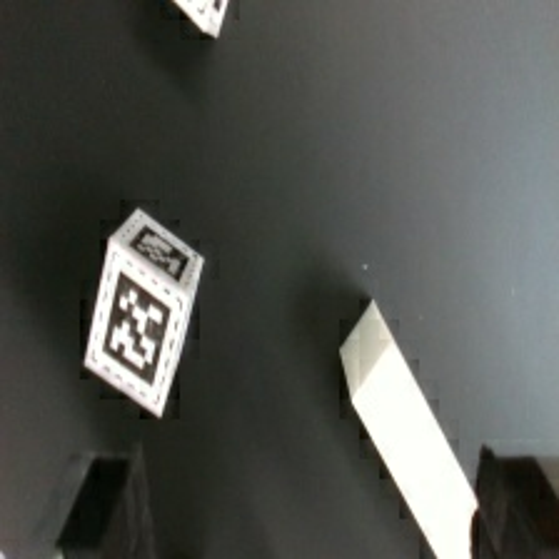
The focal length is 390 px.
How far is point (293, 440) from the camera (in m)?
0.19
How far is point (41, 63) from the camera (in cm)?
16.0
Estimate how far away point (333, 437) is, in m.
0.19
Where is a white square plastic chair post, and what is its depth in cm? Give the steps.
Pixel: (150, 278)
Edge pixels: (99, 300), (188, 323)
Span in the image = √((188 − 99)² + (323 − 300)²) = 92 px
Physical span ≈ 3.3 cm
Depth = focal length × physical span / span in the image = 390 × 3.3 / 92 = 14.0 cm
